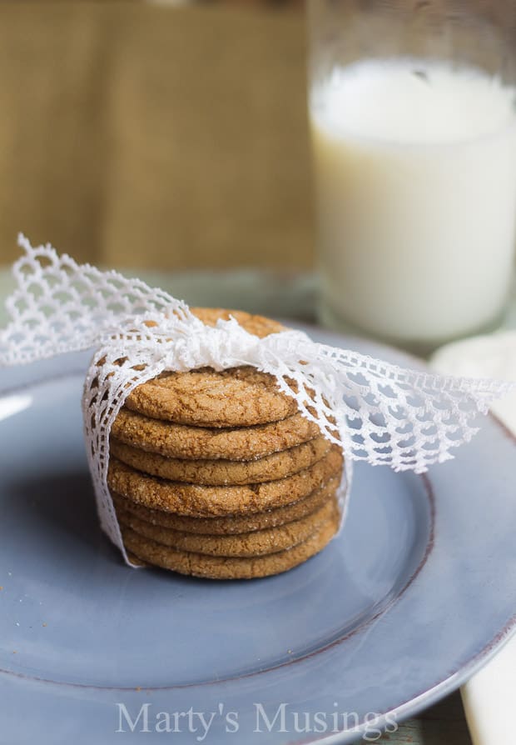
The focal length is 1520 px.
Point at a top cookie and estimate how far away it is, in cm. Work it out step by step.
Position in the image: (217, 388)
Edges: (127, 407), (272, 375)
Span in the image = √((272 - 127)² + (407 - 375)²) = 148 px
Real span ≈ 4.3 cm
Distance = focal length · real span / span in the image = 1520 · 4.3 / 148 = 44.2 cm
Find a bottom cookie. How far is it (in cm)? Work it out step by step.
Position in the image: (230, 563)
Edges: (131, 553), (329, 540)
Span in the image = √((329 - 131)² + (553 - 540)²) = 198 px
Real span ≈ 5.9 cm
Distance = focal length · real span / span in the image = 1520 · 5.9 / 198 = 45.3 cm
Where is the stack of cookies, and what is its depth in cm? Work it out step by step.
Position in the image: (223, 472)
Edges: (133, 392), (315, 552)
Span in the image = √((315 - 133)² + (552 - 392)²) = 242 px
Real span ≈ 7.1 cm
Distance = focal length · real span / span in the image = 1520 · 7.1 / 242 = 44.6 cm
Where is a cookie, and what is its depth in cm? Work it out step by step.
Position in the image: (220, 495)
Edges: (112, 490), (339, 472)
Span in the image = √((339 - 112)² + (490 - 472)²) = 228 px
Real span ≈ 6.6 cm
Distance = focal length · real span / span in the image = 1520 · 6.6 / 228 = 44.0 cm
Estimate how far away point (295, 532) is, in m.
0.45
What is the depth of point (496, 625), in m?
0.41
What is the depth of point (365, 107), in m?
0.59
